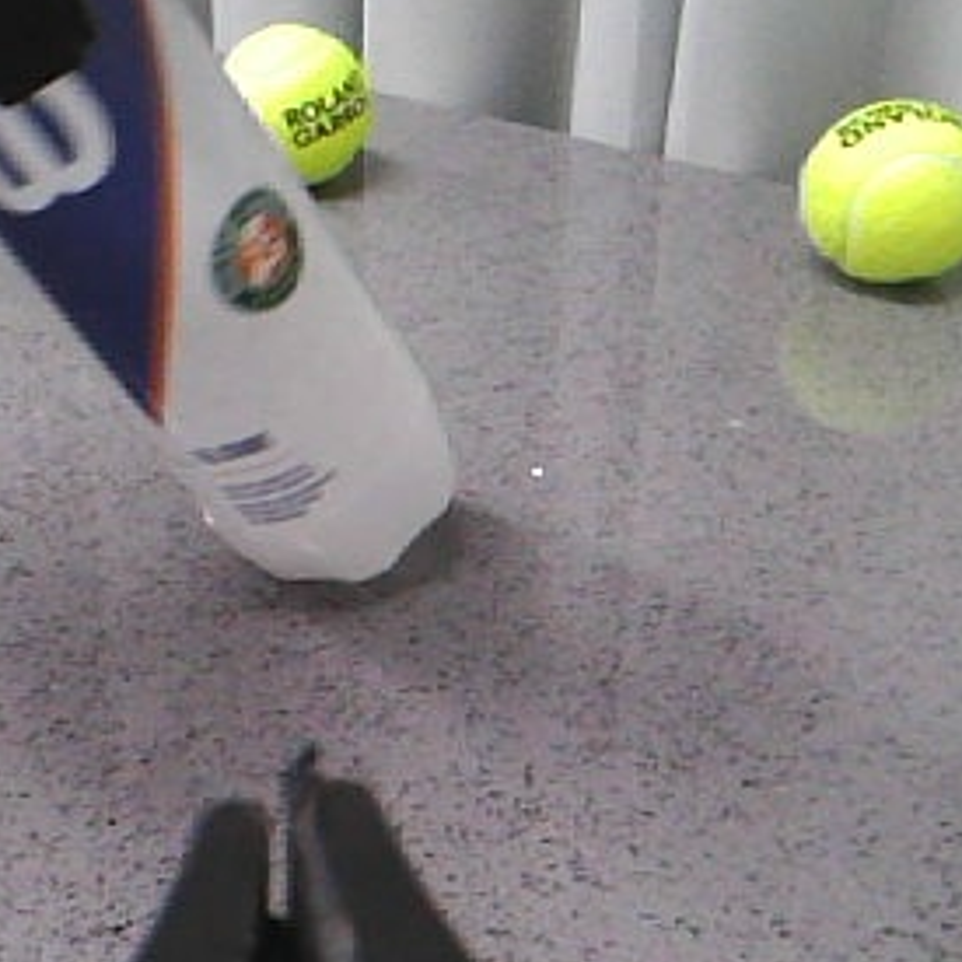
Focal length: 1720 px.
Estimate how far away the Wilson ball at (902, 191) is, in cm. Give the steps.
Actual span: about 6.6 cm
Endpoints: (902, 99), (902, 281)
Span in pixels = 281 - 99 = 182 px
Distance from the camera = focal length * actual span / span in pixels = 1720 * 6.6 / 182 = 62.4 cm
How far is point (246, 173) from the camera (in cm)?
39.1
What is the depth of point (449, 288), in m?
0.654
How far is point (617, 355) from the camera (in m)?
0.604
